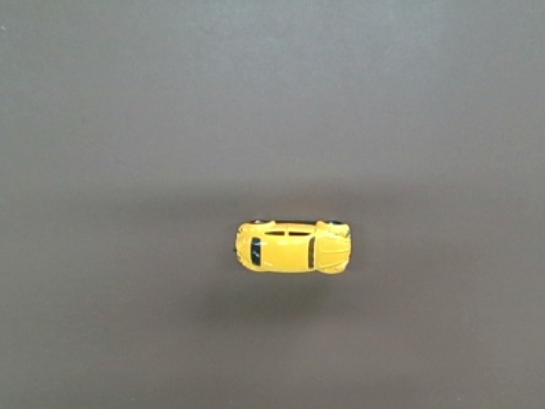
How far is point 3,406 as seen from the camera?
0.55 meters

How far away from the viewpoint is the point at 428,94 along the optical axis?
47.7 cm

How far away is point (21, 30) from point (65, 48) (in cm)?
4.0

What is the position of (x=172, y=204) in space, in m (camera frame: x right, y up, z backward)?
(-0.093, -0.001, -0.504)

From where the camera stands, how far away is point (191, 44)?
47.5 centimetres

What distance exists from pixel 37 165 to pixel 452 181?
0.38 m

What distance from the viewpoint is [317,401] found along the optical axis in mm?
538

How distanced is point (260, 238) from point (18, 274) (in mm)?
246

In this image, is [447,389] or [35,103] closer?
[35,103]

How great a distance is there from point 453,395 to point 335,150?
0.923 feet

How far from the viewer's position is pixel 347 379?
1.745 feet

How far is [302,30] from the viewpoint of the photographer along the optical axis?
47.0 cm

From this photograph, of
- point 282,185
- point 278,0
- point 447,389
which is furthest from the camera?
point 447,389

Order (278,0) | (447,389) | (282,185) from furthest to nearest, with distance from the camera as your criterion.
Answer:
(447,389) → (282,185) → (278,0)

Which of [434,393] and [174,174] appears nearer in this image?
[174,174]

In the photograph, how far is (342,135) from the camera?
0.49 m

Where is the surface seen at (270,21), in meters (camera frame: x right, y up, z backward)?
(-0.002, 0.156, -0.469)

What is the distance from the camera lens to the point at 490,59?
0.47 metres

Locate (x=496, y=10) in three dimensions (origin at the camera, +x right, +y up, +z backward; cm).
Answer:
(19.1, 16.5, -46.2)

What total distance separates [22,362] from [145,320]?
0.14 meters

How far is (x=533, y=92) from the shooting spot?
0.47 metres

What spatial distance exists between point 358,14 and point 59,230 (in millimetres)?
337

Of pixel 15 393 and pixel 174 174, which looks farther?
pixel 15 393
